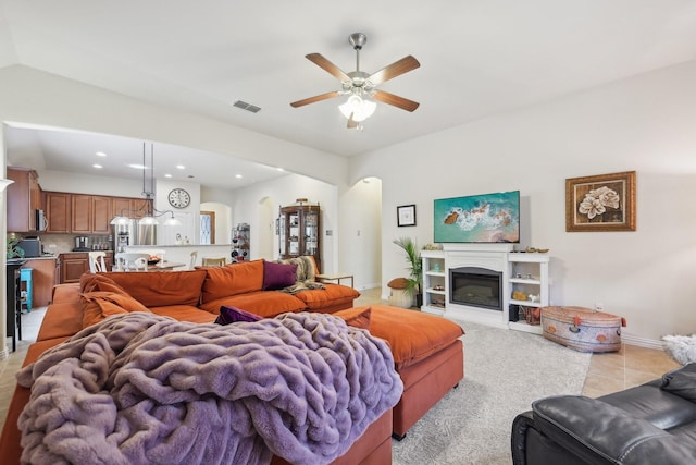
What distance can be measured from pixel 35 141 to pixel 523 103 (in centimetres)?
757

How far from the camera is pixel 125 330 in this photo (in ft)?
3.40

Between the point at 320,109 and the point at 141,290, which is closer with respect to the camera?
the point at 141,290

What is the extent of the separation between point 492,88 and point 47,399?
14.0 feet

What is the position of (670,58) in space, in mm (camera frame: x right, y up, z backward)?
(3258, 1758, -2947)

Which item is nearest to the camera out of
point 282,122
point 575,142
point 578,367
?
point 578,367

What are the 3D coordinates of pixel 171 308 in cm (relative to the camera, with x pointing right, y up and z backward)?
(-164, -71, -271)

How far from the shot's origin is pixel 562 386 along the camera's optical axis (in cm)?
232

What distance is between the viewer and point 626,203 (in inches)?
129

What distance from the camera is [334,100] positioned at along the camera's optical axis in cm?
373

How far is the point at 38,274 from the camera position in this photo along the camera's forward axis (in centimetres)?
513

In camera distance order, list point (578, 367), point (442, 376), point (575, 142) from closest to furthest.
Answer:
1. point (442, 376)
2. point (578, 367)
3. point (575, 142)

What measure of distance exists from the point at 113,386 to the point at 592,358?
12.3 feet

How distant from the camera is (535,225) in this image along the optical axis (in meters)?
3.90

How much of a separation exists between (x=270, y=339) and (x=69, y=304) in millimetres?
1940

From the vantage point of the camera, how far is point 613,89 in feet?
11.0

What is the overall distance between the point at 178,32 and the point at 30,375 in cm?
272

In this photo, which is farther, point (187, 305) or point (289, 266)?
point (289, 266)

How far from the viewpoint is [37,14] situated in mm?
2279

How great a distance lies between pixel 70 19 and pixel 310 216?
4984 millimetres

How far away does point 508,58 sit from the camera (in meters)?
2.90

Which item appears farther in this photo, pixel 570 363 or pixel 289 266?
pixel 289 266

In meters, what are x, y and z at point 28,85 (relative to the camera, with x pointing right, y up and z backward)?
(-3.23, 1.49, -2.95)
